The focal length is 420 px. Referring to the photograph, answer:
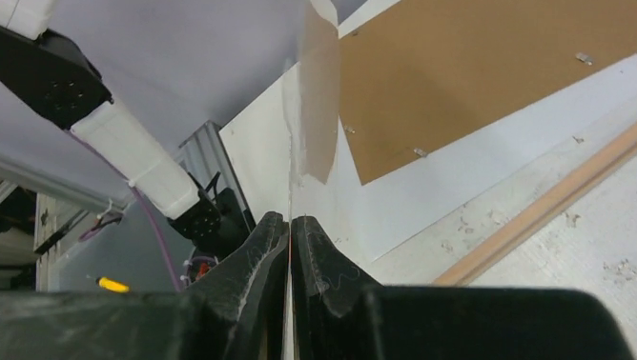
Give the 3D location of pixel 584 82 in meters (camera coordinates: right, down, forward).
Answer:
(0.319, -0.118, 0.508)

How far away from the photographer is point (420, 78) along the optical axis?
63.2 centimetres

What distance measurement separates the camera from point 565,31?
545 mm

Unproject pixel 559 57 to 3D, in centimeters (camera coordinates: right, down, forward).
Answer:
(30.6, -15.6, 53.5)

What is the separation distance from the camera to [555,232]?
0.461 metres

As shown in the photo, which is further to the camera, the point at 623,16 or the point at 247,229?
the point at 247,229

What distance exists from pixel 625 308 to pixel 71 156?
0.866 m

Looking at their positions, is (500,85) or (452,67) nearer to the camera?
(500,85)

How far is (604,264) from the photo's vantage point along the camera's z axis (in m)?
0.428

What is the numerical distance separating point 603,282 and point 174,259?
2.081 feet

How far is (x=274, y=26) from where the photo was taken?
2.522 feet

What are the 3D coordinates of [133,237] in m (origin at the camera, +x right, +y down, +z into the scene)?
(-0.381, 0.119, 0.835)

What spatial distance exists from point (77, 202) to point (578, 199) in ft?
2.829

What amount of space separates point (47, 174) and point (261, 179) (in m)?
0.432

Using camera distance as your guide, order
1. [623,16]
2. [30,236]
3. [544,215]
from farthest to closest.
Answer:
[30,236]
[623,16]
[544,215]

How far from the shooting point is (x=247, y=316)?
0.221 ft

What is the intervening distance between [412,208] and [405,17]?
1.121ft

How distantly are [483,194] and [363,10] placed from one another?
426mm

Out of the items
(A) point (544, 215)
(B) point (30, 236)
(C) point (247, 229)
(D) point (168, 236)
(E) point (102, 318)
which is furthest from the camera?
(B) point (30, 236)

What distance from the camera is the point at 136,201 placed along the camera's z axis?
34.68 inches

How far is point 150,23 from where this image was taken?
0.672 meters

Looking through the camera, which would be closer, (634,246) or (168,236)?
(634,246)

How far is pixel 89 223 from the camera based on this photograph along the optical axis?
94.4 cm
